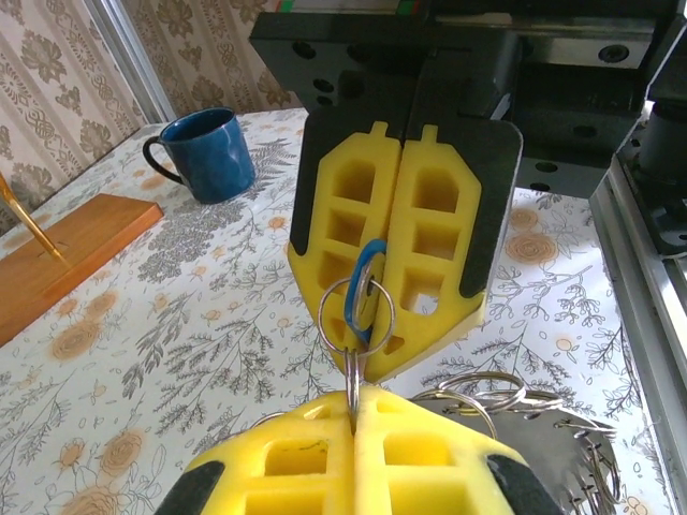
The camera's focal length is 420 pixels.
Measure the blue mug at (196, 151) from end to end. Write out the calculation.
Physical size ≈ 11.2 cm
Edges: (182, 118), (218, 202)
Size in pixels = sqrt((218 - 182)^2 + (202 - 118)^2) = 91 px
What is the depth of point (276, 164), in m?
0.547
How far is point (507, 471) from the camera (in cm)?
5.9
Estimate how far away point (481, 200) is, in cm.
9.3
